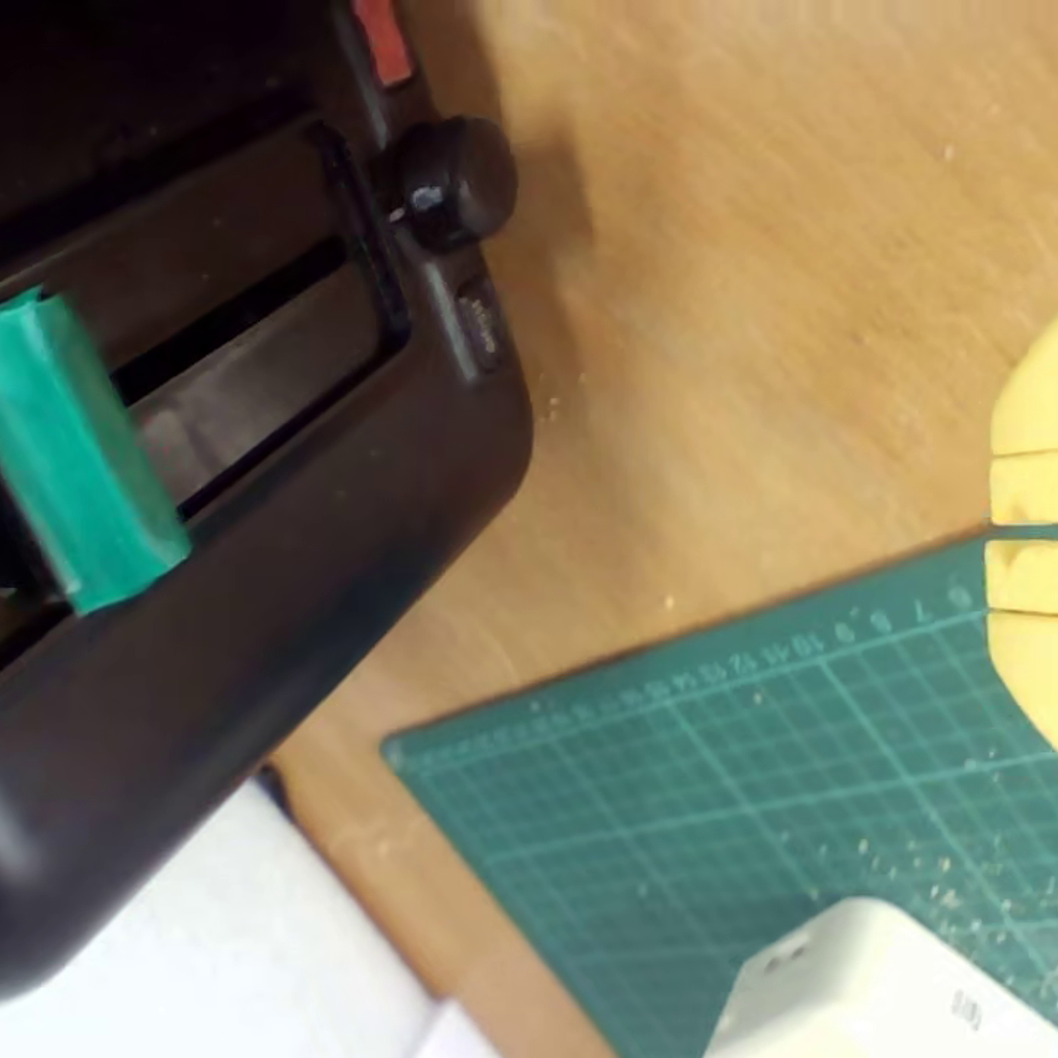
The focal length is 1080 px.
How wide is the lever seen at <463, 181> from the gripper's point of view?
That'd be about 3.5 centimetres.
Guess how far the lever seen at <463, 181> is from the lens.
It's 30.2 centimetres away.
